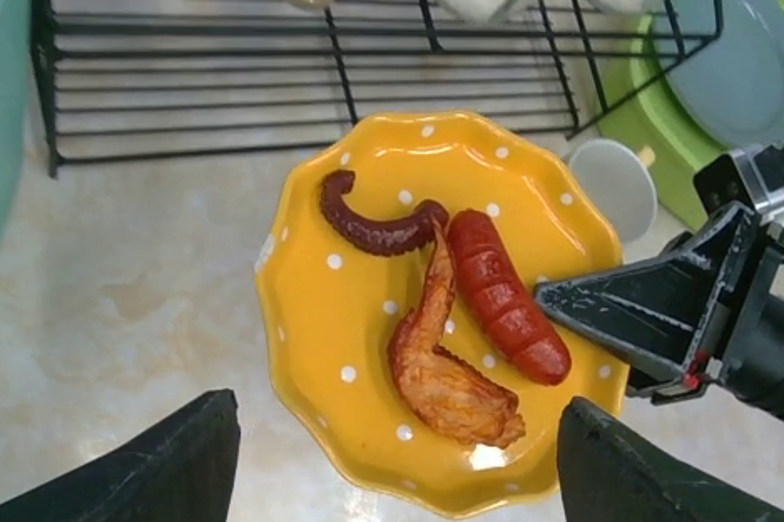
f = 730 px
Horizontally in the photo, is the path from the red sausage at column 519, row 330 to the dark curled sausage at column 386, row 238 to the right or to the left? left
Quick one: the red sausage at column 519, row 330 narrower than 0.52 in? Yes or no? no
Does the pale blue-white plate at column 741, row 86 need to move down or up in the image so that it reaches the dark curled sausage at column 386, row 238? down
To get to the pale blue-white plate at column 741, row 86, what vertical direction in the photo does the yellow plate at column 336, row 291 need to move in? up
Toward which side of the frame must the red sausage at column 519, row 330 be moved to get to the pale blue-white plate at column 741, row 86? Say left or right. right
Relative position in the image: is the yellow plate at column 336, row 291 right or left of the pale blue-white plate at column 741, row 86? left
If the robot picked up the red sausage at column 519, row 330 and carried it over to the pale blue-white plate at column 741, row 86, would it move up or down in the image? up
